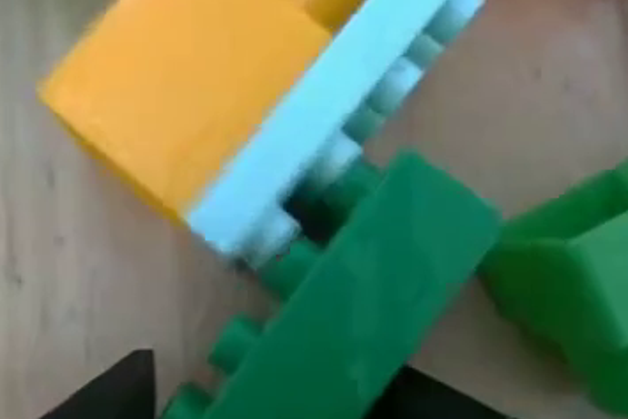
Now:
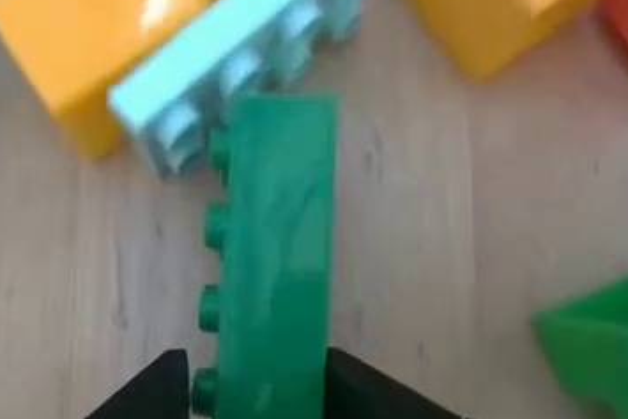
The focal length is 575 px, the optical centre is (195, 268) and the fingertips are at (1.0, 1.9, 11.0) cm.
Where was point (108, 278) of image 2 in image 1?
out of view
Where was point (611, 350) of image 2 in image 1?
[550, 271]
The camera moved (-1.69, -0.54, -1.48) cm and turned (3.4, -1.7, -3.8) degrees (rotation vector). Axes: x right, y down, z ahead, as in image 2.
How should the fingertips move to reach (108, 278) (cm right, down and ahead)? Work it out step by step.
Match in image 1: out of view, so can't triangulate
Depth by eye ≈ 13.6 cm
Right of the camera = (x - centre x) * depth / focal length = (108 - 195) * 13.6 / 575 = -2.1 cm
Down from the camera = (y - centre y) * depth / focal length = (278 - 268) * 13.6 / 575 = 0.2 cm
From the fingertips = (right, down, depth) - fingertips = (-2.1, 0.2, 13.6) - (1.0, 1.9, 11.0) = (-3.1, -1.7, 2.6) cm
Would closing now pinch that exact spot? no
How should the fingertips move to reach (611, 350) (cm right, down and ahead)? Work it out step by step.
Match in image 1: (550, 271)
Lens distortion: small
Without the rotation = (550, 271) rotated by (-3.4, 1.7, 3.8) degrees = (573, 330)
Parallax in x = 573 - 611 = -38 px
Pixels from centre = 573 - 195 = 378 px
Depth = (focal length * move right - pixels from centre * move ahead) / parallax = (575 * (-1.69) - 378 * (-1.48)) / (-38) = (-971.75 - (-559.44)) / (-38) = -412.31 / (-38) = 10.9 cm
Right of the camera = (x - centre x) * depth / focal length = (611 - 195) * 10.9 / 575 = 7.9 cm
Down from the camera = (y - centre y) * depth / focal length = (350 - 268) * 10.9 / 575 = 1.6 cm
From the fingertips = (right, down, depth) - fingertips = (7.9, 1.6, 10.9) - (1.0, 1.9, 11.0) = (6.9, -0.3, -0.1) cm
Would closing now pinch that exact spot? no
